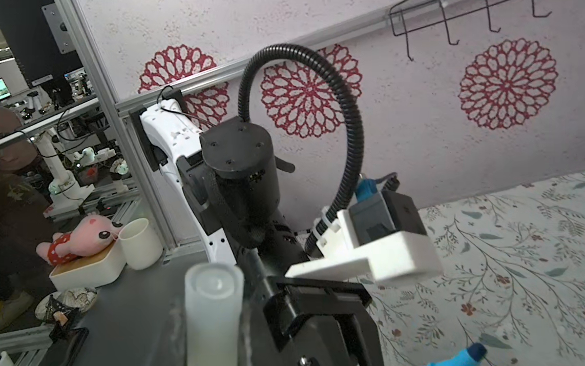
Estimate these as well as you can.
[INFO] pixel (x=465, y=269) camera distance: 65 centimeters
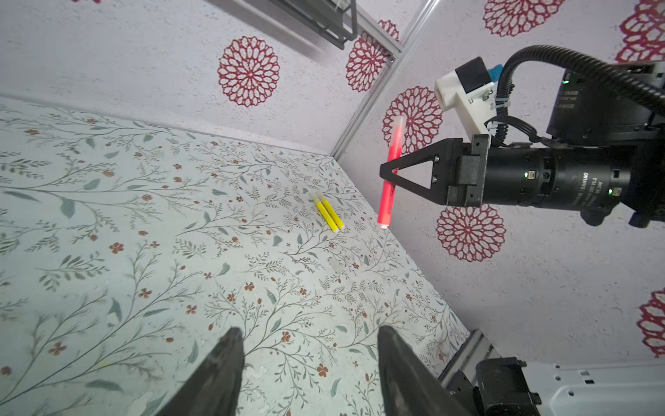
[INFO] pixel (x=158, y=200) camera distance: 42 centimeters
